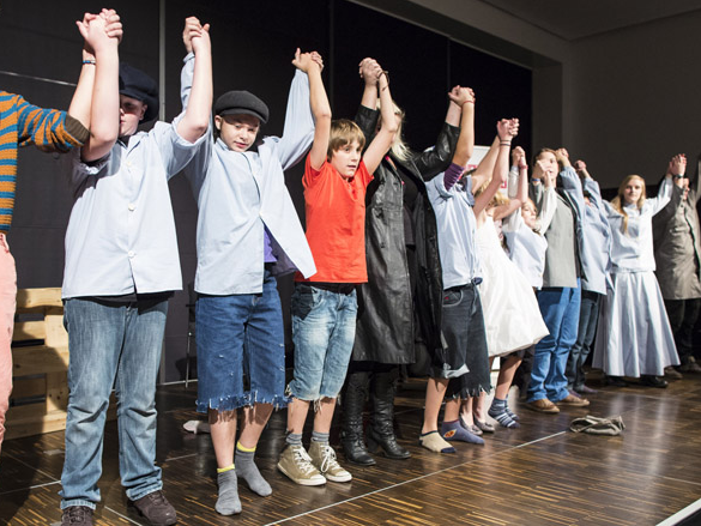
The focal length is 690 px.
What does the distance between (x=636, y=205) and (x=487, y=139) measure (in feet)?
12.2

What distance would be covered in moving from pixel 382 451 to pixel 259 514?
98 cm

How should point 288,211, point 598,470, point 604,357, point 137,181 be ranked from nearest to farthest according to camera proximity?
point 137,181 < point 288,211 < point 598,470 < point 604,357

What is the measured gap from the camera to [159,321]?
82.1 inches

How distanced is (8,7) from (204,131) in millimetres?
3175

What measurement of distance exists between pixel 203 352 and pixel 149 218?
19.7 inches

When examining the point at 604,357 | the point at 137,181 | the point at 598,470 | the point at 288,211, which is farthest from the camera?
the point at 604,357

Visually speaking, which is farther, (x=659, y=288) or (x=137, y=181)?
(x=659, y=288)

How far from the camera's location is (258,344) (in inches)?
92.5

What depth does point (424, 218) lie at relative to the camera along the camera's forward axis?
3.03 metres

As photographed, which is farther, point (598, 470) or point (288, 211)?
point (598, 470)

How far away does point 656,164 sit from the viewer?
31.3 ft

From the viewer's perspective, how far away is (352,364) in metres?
2.90

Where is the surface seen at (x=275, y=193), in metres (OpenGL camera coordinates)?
(-0.27, 0.25, -2.41)

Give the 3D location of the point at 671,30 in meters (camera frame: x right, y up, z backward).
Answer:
(4.27, 3.10, -9.39)

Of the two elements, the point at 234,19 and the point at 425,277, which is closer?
the point at 425,277

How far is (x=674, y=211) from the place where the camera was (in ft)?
19.2

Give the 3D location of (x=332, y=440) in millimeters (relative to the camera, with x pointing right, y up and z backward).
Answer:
(-89, -859, -3322)

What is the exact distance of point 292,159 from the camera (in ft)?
8.63

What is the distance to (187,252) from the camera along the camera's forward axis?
5517 mm

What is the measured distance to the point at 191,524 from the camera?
211 centimetres

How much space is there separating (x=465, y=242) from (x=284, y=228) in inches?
42.8

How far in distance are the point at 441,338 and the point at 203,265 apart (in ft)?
3.97
